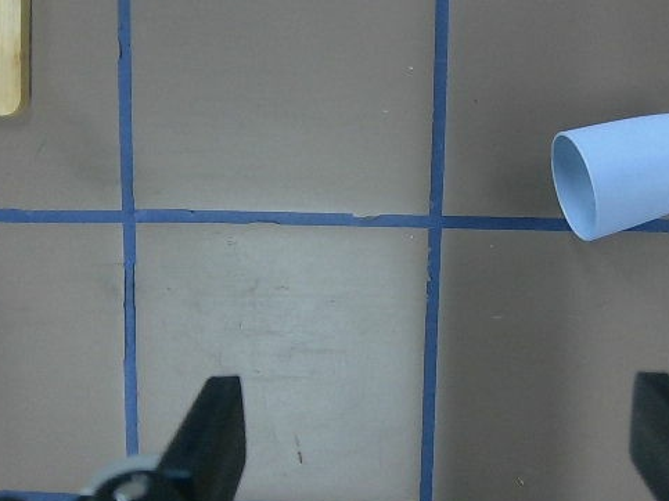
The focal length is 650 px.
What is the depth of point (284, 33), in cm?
48.4
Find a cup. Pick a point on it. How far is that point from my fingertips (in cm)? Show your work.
Where the fingertips would meet: pixel (437, 386), depth ≈ 15.9 cm
Cup: pixel (623, 173), depth ≈ 41.4 cm
Ahead = object depth - fingertip depth = 41.4 - 15.9 = 25.5 cm
Right of the fingertips ≈ 13.8 cm
Down from the fingertips ≈ -7.4 cm
Total distance = √(ahead² + right² + down²) = √(25.5² + 13.8² + (-7.4)²) = 29.9 cm
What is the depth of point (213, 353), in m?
0.516
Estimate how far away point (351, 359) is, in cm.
51.2
